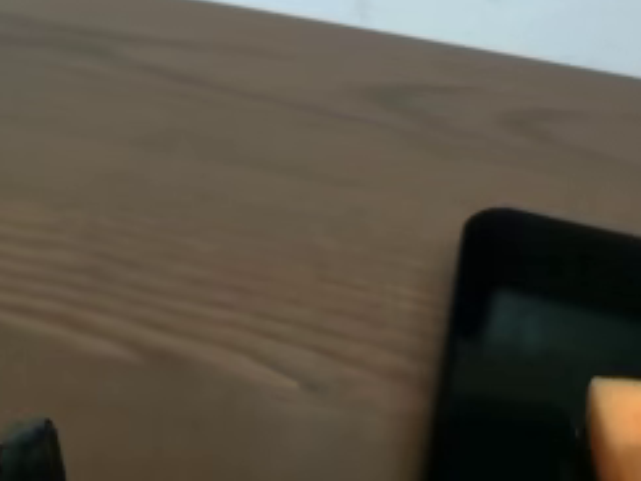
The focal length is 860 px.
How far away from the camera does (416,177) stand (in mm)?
452

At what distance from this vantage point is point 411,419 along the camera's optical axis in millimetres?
320

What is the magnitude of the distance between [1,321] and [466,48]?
377 mm

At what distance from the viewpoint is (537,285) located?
364mm

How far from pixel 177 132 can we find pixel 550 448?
0.258 meters

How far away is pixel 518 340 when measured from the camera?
1.169 ft

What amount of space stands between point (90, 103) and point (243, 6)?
0.171 meters

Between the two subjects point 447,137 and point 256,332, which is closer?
point 256,332

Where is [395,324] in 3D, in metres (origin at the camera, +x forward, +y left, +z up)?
(0.360, -0.032, -0.035)

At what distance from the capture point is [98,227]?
392 mm

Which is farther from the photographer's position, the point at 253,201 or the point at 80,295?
the point at 253,201

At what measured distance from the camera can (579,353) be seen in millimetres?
354

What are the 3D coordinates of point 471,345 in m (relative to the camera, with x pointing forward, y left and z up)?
(0.351, -0.062, -0.043)

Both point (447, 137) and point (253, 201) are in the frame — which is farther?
point (447, 137)

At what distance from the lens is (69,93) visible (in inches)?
19.09

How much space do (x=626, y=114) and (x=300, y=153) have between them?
0.229 m

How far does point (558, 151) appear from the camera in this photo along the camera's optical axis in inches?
19.39

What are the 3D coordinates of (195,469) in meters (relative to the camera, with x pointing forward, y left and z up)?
(0.294, 0.041, -0.075)

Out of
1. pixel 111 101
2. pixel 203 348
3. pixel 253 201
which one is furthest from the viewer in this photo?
pixel 111 101

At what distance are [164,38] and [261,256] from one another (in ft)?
0.751

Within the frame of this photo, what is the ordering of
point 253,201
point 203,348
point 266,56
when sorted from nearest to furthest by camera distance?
point 203,348 → point 253,201 → point 266,56

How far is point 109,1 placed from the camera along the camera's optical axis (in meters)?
0.590

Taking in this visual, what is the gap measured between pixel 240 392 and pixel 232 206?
0.118 metres
